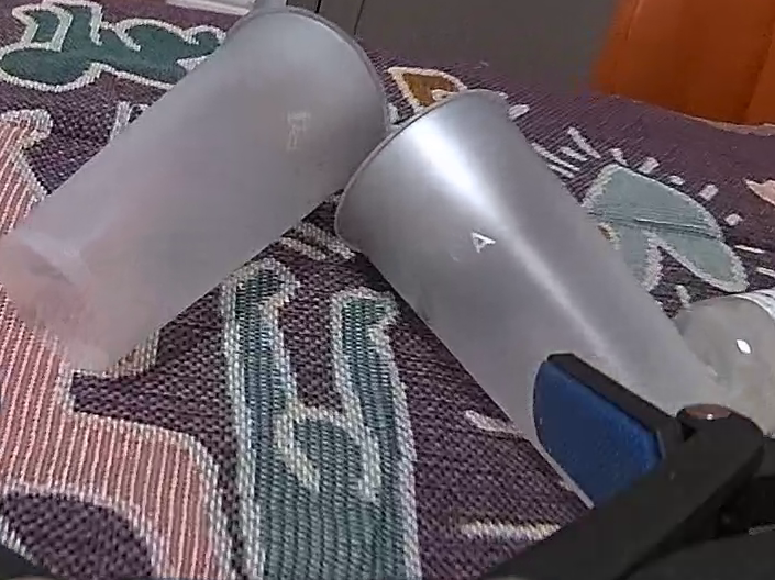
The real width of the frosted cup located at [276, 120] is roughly 64 millimetres.
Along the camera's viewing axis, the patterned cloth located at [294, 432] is 254 millimetres out.
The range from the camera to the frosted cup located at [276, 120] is 289 millimetres.
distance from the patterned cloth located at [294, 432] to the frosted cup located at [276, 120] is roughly 108 millimetres
